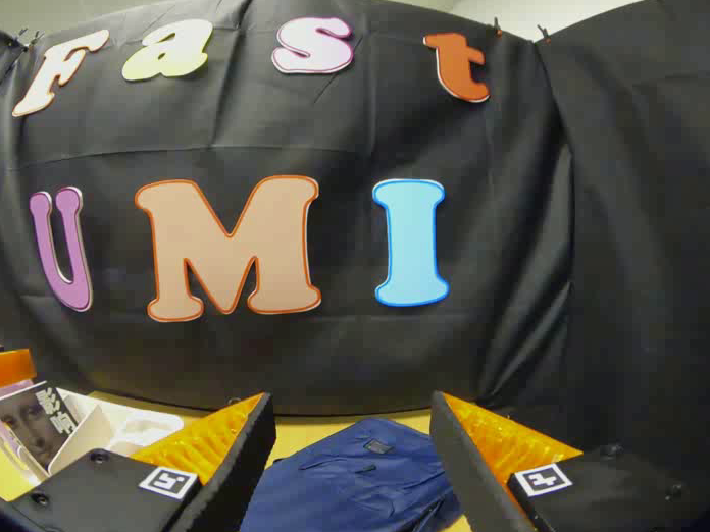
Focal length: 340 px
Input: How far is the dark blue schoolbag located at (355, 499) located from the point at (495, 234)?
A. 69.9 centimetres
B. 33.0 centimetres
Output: A
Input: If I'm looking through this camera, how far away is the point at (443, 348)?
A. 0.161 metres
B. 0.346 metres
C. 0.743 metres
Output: C
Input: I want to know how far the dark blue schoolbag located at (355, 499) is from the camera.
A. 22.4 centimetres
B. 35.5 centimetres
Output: B
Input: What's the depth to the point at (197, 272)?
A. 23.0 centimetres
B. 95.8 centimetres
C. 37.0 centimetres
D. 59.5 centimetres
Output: D
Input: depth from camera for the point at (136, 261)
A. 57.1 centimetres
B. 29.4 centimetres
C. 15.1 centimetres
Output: A
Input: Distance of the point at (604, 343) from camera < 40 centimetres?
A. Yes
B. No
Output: B
